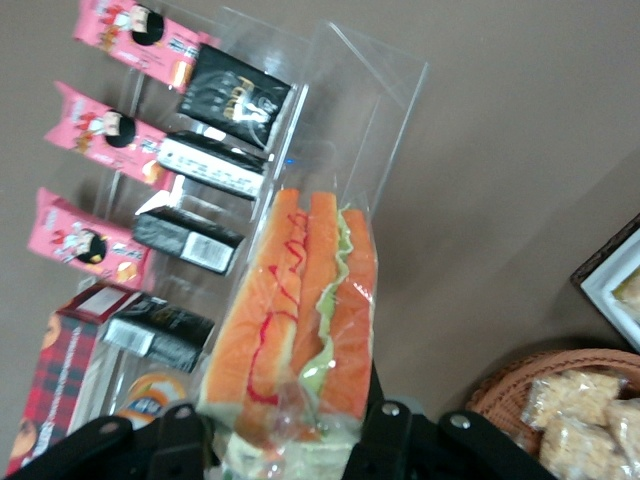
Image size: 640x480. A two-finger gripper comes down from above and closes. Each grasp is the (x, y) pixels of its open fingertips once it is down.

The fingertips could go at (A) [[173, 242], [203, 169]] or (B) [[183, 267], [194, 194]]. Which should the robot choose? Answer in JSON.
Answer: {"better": "B", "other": "blocked"}

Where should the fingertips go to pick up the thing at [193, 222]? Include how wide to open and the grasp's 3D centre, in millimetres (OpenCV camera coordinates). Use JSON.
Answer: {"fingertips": [[194, 270], [203, 200]], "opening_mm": 57, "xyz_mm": [-100, -3, 305]}

